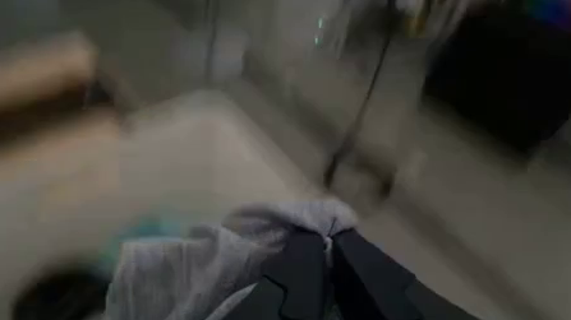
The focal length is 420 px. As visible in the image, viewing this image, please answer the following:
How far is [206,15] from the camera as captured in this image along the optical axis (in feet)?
7.118

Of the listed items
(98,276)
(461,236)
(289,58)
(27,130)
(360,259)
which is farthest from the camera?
(289,58)

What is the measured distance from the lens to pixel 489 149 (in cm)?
199.1

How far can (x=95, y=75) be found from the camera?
0.707 meters

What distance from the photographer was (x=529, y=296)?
151.5 centimetres

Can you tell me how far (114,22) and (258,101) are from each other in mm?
829

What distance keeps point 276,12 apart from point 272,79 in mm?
584

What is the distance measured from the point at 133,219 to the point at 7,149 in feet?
0.930

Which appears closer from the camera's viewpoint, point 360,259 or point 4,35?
point 360,259

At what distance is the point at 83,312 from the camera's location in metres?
0.373

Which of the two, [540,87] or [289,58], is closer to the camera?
[540,87]

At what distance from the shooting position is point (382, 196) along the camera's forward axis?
66.31 inches

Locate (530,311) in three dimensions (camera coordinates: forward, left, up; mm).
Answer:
(1475, -885, -549)

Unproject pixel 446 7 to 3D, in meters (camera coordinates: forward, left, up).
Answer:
(2.251, -0.871, 0.830)

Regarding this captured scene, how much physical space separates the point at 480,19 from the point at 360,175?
781 mm

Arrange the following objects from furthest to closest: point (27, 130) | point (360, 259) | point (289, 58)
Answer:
point (289, 58), point (27, 130), point (360, 259)

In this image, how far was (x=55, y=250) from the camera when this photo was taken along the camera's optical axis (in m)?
0.460

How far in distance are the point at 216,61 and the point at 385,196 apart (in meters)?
0.993

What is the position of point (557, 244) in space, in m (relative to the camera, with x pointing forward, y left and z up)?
(1.710, -1.135, -0.352)

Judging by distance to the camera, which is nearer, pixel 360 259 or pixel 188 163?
pixel 360 259

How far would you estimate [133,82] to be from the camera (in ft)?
5.786

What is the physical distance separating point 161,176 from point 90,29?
5.767ft

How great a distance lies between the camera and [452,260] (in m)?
1.551
